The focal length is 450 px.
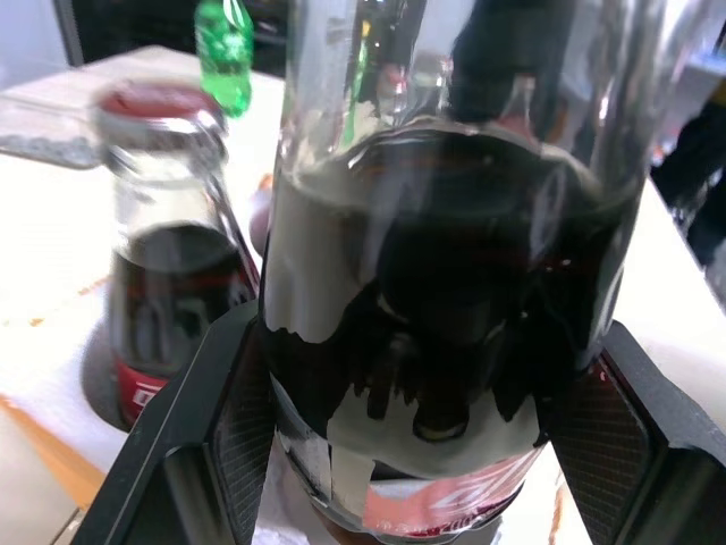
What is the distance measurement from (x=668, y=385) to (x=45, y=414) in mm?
154

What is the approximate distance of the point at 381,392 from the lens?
64mm

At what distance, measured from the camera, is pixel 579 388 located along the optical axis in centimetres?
7.1

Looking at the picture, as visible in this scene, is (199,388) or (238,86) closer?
(199,388)

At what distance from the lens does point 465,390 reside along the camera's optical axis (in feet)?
0.208

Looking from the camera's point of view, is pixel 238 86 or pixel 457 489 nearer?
pixel 457 489

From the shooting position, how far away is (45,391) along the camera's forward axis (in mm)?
132

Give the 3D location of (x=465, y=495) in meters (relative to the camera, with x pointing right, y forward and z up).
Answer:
(0.018, 0.077, -0.038)

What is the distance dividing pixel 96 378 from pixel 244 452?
0.095 meters

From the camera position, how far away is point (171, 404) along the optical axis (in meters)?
0.062

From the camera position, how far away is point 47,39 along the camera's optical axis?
2.563ft

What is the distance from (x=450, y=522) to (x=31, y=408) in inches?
4.88

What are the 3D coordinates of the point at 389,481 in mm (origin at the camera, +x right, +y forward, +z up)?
(4, 72, -34)

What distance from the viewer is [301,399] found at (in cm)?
7.0

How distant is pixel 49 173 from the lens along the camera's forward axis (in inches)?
16.32

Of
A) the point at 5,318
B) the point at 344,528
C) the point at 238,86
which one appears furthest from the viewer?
the point at 238,86

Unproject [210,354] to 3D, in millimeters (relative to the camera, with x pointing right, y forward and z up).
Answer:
(-24, 70, -13)

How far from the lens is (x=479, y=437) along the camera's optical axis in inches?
2.65

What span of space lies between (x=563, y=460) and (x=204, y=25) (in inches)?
22.43

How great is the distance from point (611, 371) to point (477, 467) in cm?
2.6

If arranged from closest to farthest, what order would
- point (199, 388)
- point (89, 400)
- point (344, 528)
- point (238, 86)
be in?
1. point (199, 388)
2. point (344, 528)
3. point (89, 400)
4. point (238, 86)

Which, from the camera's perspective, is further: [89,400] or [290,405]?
[89,400]

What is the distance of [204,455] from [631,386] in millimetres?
61
